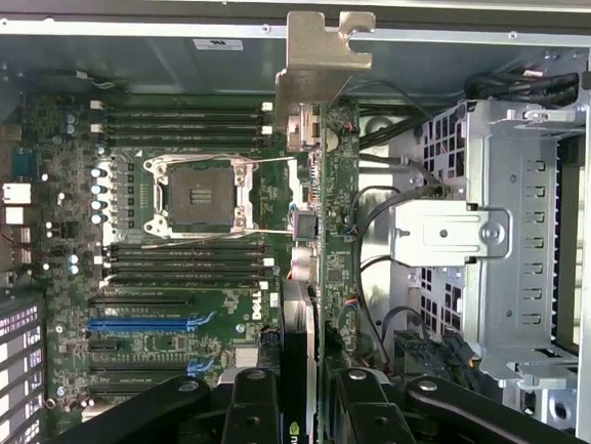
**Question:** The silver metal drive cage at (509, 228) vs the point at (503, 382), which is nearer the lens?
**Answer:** The point at (503, 382) sits closer.

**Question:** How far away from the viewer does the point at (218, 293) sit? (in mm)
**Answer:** It's about 366 millimetres away.

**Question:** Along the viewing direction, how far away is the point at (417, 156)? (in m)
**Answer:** Estimated at 0.395 metres.

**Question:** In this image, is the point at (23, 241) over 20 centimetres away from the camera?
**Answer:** yes

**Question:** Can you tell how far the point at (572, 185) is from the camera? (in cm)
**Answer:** It's roughly 30.1 centimetres from the lens.

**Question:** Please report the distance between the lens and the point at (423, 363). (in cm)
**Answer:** It's roughly 29.4 centimetres from the lens.

